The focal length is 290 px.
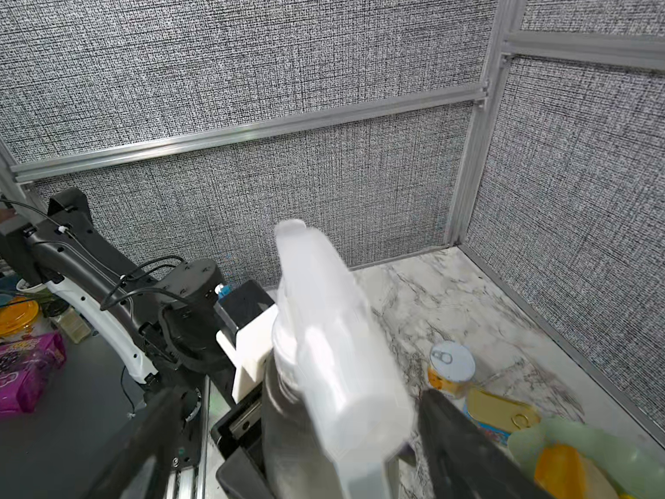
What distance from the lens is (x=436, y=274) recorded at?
812mm

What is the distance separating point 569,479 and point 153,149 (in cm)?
82.1

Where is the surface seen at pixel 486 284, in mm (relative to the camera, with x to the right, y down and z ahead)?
(381, 80, 782)

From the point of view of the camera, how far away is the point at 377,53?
61.1cm

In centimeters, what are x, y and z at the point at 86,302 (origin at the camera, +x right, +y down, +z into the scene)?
(-34.6, 7.0, 37.4)

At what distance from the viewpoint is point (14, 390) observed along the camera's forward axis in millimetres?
503

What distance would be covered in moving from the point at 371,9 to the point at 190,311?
24.19 inches

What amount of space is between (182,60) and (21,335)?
67.2 cm

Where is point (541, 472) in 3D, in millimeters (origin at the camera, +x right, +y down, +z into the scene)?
(271, 273, 423)

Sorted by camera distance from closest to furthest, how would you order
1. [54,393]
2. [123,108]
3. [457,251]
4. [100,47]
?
1. [100,47]
2. [123,108]
3. [54,393]
4. [457,251]

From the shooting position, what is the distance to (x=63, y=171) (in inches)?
20.76

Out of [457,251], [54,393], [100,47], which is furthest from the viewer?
[457,251]

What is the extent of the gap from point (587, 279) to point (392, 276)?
14.96 inches

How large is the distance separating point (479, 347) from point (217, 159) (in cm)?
67.3

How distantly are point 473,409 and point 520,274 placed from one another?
0.368 metres

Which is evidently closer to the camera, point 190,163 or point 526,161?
point 190,163

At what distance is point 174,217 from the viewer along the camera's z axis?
663 millimetres

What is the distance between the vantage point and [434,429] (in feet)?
0.296

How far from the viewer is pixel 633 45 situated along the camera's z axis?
1.498 feet

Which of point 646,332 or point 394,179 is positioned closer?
point 646,332

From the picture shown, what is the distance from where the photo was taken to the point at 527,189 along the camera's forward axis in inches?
26.82

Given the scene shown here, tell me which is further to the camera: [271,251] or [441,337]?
[271,251]

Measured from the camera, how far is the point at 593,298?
0.601 meters
